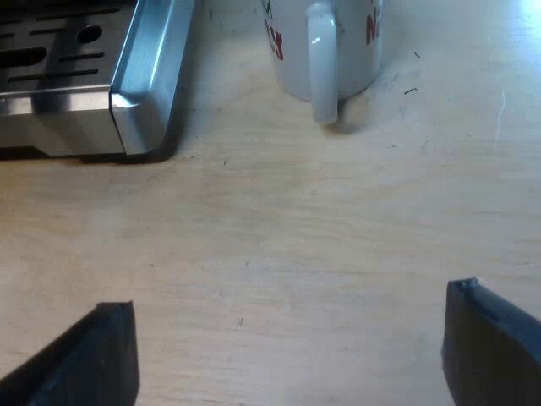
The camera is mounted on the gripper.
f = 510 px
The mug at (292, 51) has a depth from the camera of 0.339 m.
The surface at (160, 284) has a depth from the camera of 0.314 m.
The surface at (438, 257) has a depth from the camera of 0.297 m.
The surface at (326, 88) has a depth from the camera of 0.312 m.
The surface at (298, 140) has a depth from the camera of 0.360 m.
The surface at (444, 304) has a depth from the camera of 0.282 m.
